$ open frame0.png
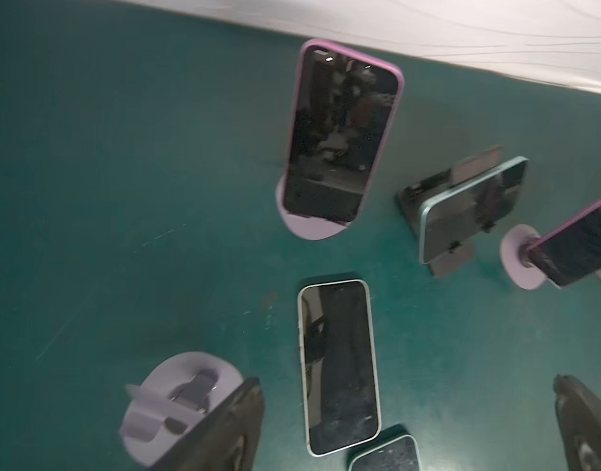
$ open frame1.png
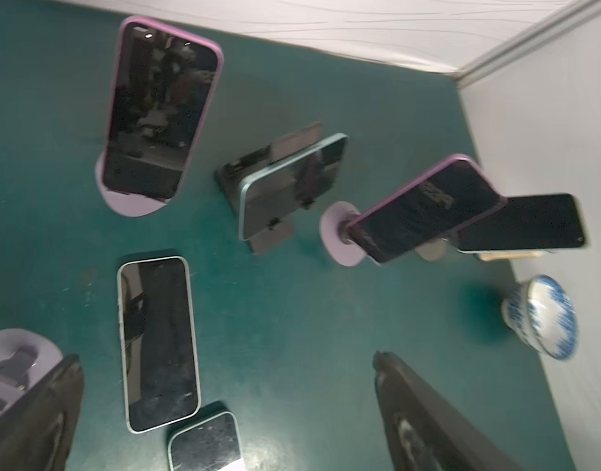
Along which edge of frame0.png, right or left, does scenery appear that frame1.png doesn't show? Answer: left
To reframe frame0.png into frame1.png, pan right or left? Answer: right
